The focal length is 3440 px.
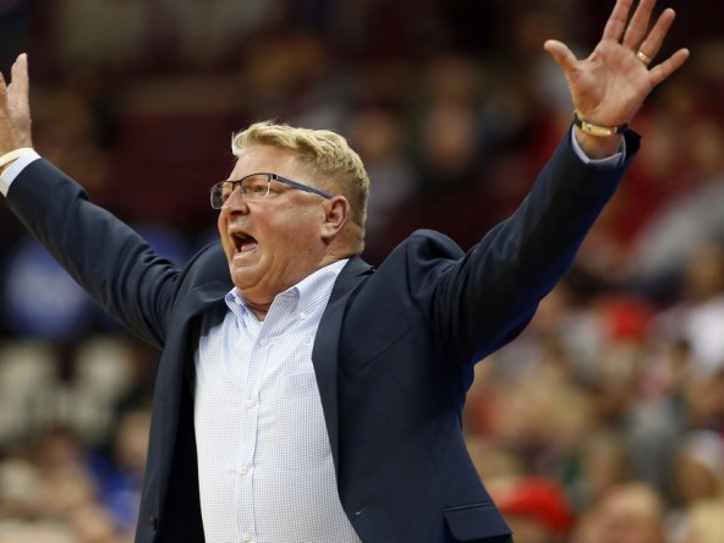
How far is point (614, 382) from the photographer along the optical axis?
1605 cm

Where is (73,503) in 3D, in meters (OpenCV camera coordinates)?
(-1.39, 1.12, 16.61)

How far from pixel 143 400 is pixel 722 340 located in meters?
3.98

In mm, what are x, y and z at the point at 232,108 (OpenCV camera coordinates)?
(-982, -1242, 26193)

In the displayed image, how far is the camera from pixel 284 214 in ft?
26.1

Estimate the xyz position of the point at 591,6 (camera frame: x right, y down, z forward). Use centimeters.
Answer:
(158, -182, 2371)

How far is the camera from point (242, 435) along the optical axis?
7.60 m

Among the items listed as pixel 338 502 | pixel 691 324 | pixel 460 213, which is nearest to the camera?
pixel 338 502

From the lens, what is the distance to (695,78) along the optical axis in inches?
777

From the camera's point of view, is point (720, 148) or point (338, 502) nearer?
point (338, 502)

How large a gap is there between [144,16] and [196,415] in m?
21.8

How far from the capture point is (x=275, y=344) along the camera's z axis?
779 centimetres

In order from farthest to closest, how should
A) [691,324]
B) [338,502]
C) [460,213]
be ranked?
[460,213]
[691,324]
[338,502]

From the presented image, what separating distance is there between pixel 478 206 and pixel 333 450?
1341 cm

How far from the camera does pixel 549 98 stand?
70.1 ft

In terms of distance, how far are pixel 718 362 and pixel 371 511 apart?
924 centimetres

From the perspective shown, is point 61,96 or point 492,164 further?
point 61,96

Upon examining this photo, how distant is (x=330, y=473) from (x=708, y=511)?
588 centimetres

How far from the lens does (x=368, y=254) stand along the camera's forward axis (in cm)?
2035

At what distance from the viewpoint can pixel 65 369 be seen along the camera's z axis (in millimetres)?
22962

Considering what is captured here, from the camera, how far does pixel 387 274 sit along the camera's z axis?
25.1ft

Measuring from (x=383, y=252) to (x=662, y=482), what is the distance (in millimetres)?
6344

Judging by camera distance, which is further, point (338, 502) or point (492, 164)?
point (492, 164)
